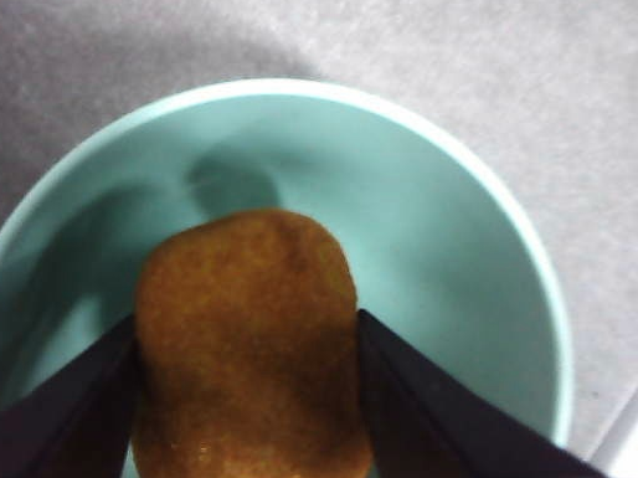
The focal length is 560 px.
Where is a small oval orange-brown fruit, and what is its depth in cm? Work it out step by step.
Position in the image: (247, 297)
Edges: (140, 350), (355, 350)
Apparent span = 355 − 140 = 215 px
Physical span ≈ 4.3 cm
Depth = focal length × physical span / apparent span = 560 × 4.3 / 215 = 11.2 cm
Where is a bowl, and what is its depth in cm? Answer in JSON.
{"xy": [448, 261], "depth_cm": 13.6}
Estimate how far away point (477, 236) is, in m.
0.12
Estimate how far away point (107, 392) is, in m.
0.10
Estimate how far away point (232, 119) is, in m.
0.12
